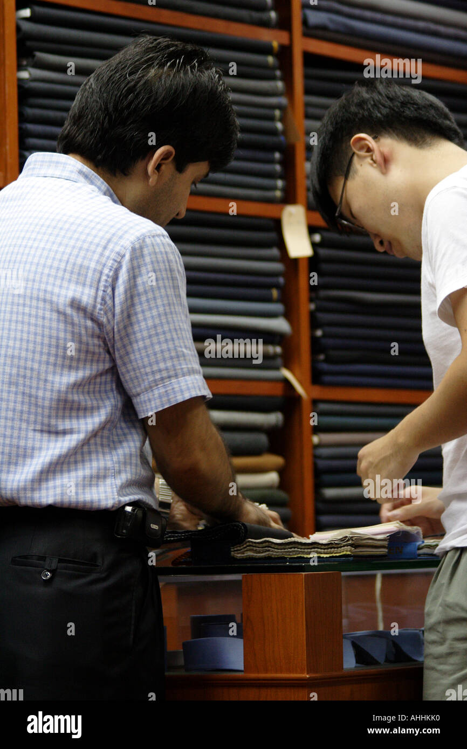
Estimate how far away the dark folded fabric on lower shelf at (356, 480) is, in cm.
521.5
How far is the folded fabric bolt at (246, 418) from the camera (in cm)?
498.4
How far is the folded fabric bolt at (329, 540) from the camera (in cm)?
239.5
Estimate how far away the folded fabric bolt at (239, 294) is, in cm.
509.0
